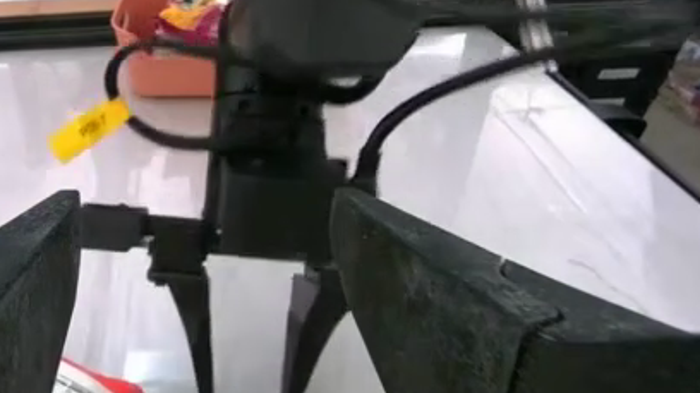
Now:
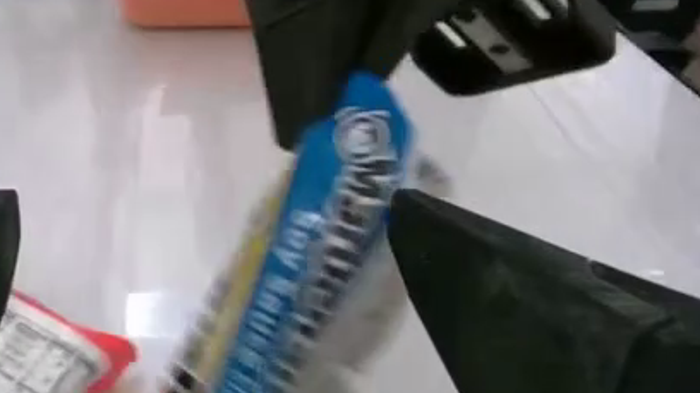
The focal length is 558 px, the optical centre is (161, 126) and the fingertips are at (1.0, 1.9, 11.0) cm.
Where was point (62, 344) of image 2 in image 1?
[79, 389]
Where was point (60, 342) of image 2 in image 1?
[78, 387]
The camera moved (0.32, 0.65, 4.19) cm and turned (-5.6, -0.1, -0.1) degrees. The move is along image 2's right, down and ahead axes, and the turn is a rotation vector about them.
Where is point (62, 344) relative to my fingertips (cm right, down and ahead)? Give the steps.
Match in image 1: (79, 389)
Lens distortion: small
Without the rotation = (79, 389) rotated by (5.6, 0.1, 0.1) degrees = (83, 325)
Disparity in x = 83 - 62 = 21 px
Pixels from centre = 83 - 161 = -78 px
Depth = (focal length * move right - pixels from centre * move ahead) / disparity = (558 * 0.32 - (-78) * 4.19) / 21 = (178.56 - (-326.82)) / 21 = 505.38 / 21 = 24.1 cm
Right of the camera = (x - centre x) * depth / focal length = (62 - 161) * 24.1 / 558 = -4.3 cm
Down from the camera = (y - centre y) * depth / focal length = (344 - 126) * 24.1 / 558 = 9.4 cm
From the fingertips = (right, down, depth) - fingertips = (-4.3, 9.4, 24.1) - (1.0, 1.9, 11.0) = (-5.3, 7.5, 13.1) cm
Between the fingers? no
